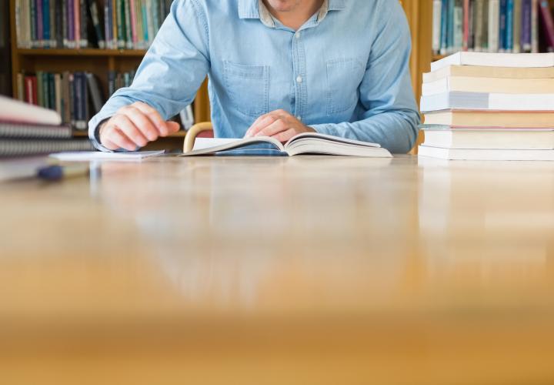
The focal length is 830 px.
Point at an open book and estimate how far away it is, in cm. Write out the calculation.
Position in the image: (294, 146)
Edge pixels: (185, 152), (389, 152)
Size in the image = 389 - 185 = 204 px
Actual size ~ 39.3 cm
Depth = focal length * actual size / size in the image = 830 * 39.3 / 204 = 159.9 cm
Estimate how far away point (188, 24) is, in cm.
223.1
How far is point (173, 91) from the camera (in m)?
2.219
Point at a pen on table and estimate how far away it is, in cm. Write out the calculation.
Position in the image: (61, 172)
Edge pixels: (37, 174), (88, 170)
Size in the image = sqrt((88 - 37)**2 + (174 - 170)**2) = 51 px
Actual size ~ 6.7 cm
Depth = focal length * actual size / size in the image = 830 * 6.7 / 51 = 109.0 cm
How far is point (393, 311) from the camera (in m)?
0.719
